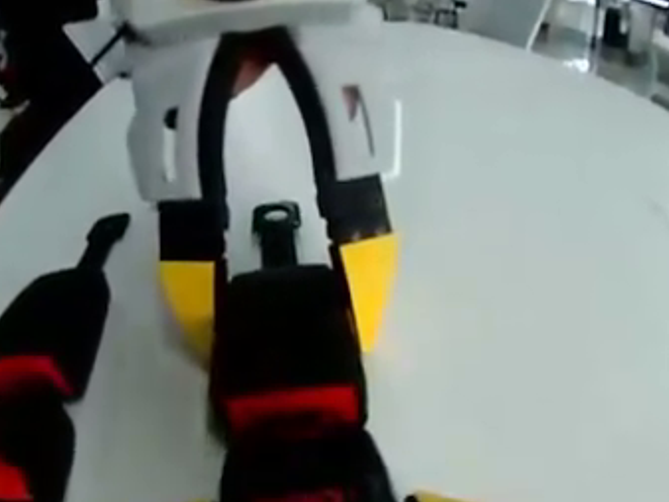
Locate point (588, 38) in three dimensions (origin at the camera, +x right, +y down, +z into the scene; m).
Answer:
(3.525, -3.095, 4.468)

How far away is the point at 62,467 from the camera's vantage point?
112 millimetres

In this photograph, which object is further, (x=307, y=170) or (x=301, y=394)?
(x=307, y=170)

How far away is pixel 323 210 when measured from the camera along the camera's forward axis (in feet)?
0.506

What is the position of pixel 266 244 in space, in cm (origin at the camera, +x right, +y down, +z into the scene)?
(-3.6, -0.4, 22.2)

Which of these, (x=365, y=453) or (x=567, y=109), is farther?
(x=567, y=109)

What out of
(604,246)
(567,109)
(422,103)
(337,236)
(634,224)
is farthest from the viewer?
(567,109)

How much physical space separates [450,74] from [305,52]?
57.5cm

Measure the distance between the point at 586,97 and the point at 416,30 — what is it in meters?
0.746

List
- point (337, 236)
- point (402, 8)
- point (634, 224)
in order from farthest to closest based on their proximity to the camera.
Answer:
point (402, 8) > point (634, 224) > point (337, 236)

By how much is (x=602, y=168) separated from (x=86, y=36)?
1238 millimetres

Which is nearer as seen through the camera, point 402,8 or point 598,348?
point 598,348

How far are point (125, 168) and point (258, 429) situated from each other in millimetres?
308

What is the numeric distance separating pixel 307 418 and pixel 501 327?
106 millimetres

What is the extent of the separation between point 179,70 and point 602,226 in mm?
280

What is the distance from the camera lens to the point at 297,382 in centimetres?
12.1

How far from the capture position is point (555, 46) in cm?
451.3

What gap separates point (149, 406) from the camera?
0.482ft

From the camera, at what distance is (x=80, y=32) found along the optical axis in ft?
2.970

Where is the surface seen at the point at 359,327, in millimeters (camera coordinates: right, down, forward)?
(10, 30, 163)

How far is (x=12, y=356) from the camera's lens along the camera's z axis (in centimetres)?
12.8

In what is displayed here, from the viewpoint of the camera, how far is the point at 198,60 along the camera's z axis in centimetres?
12.6

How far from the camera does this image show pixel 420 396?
5.96 inches
